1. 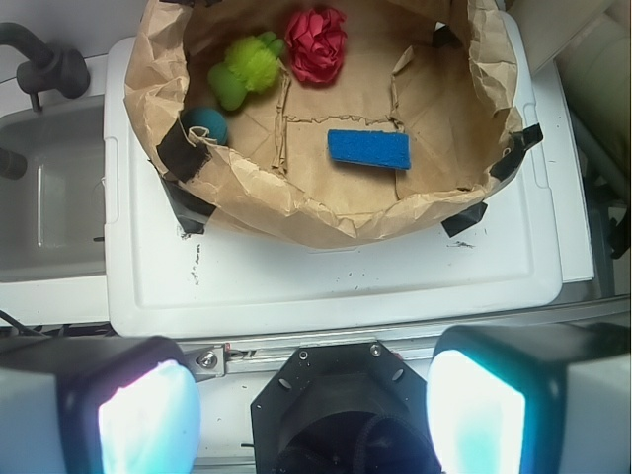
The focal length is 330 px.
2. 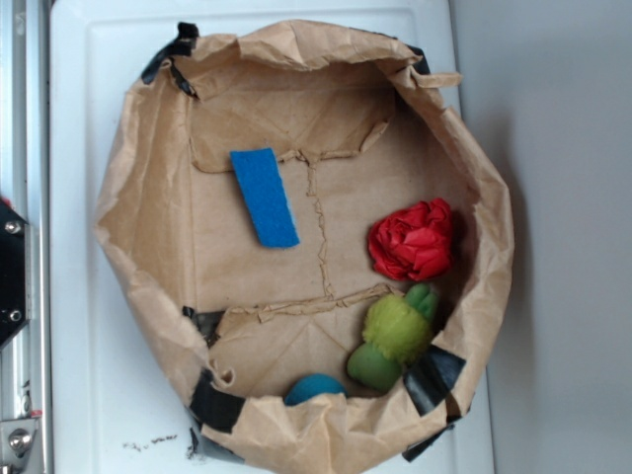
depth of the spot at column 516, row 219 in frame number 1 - 0.284 m
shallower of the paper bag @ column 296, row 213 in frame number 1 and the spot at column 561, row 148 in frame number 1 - The paper bag @ column 296, row 213 in frame number 1
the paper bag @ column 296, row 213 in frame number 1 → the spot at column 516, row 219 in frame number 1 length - 0.227 m
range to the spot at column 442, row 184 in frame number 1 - 0.289 m
